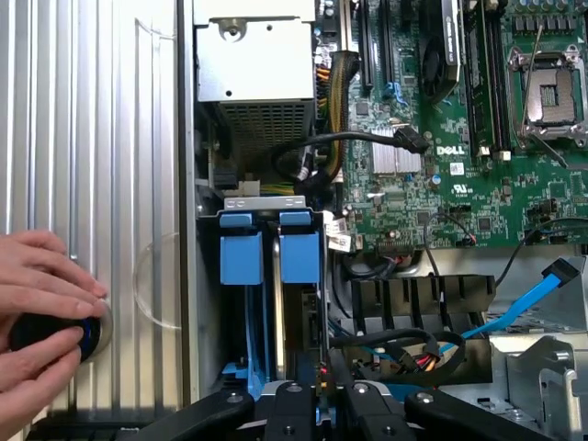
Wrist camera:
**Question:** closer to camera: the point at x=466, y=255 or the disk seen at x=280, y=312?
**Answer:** The disk seen at x=280, y=312

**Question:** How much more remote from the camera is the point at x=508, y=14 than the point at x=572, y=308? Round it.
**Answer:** 0.09 m

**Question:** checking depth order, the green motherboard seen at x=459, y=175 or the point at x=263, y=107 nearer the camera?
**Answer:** The point at x=263, y=107

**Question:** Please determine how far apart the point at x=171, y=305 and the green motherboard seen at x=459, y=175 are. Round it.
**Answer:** 0.30 m

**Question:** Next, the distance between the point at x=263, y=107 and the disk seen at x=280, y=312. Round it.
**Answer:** 0.12 m

